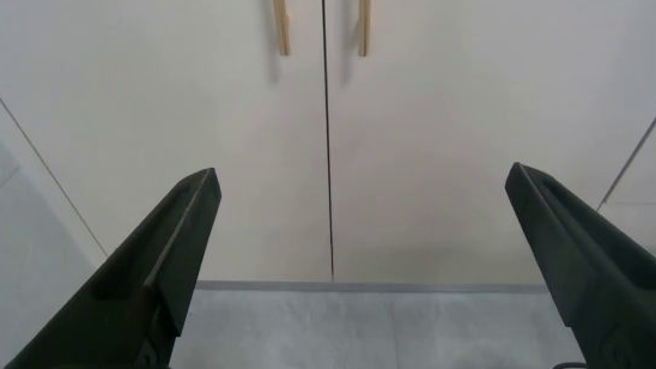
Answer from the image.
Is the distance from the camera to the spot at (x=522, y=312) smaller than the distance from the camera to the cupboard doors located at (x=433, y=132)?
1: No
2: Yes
1
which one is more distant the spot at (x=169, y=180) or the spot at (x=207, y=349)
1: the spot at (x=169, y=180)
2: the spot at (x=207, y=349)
2
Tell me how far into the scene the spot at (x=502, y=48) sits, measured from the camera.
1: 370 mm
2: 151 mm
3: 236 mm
1
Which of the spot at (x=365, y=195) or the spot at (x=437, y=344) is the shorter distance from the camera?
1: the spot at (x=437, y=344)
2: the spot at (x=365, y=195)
2
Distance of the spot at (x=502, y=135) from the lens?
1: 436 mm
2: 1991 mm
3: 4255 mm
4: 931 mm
1
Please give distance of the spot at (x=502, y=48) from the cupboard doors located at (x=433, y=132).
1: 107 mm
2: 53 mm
1
